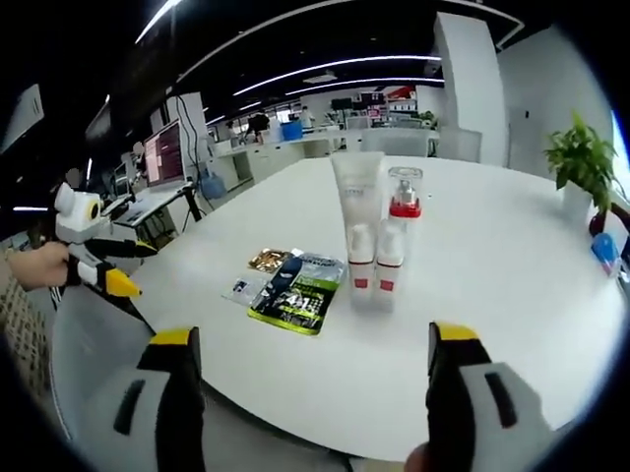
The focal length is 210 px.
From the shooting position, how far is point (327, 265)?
1.144 ft

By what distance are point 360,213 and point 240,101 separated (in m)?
6.191

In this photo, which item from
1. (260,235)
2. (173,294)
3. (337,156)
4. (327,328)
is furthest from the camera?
(260,235)

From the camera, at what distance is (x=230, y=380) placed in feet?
0.620

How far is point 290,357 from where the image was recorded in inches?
8.41

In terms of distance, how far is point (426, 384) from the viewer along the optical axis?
14.8cm

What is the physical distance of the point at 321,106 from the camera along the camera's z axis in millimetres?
5089

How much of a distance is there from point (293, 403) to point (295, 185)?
72.1 cm

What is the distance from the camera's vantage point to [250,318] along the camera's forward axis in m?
0.274

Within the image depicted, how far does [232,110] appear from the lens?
4.570 meters

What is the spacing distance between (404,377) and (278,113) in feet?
20.932

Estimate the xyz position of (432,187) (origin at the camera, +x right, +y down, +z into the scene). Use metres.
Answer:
(0.382, -0.154, 0.572)

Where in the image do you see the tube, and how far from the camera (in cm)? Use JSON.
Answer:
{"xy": [358, 211], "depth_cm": 23.8}

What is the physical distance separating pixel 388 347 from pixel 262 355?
151mm

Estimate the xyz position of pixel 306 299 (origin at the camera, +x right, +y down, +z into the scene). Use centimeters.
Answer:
(-0.9, 9.1, 28.6)

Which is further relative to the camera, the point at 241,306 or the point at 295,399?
the point at 241,306

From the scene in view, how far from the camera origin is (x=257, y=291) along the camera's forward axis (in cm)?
32.0

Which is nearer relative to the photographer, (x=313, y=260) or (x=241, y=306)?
(x=241, y=306)

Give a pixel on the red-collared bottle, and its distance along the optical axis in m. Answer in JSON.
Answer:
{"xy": [404, 211], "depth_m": 0.209}
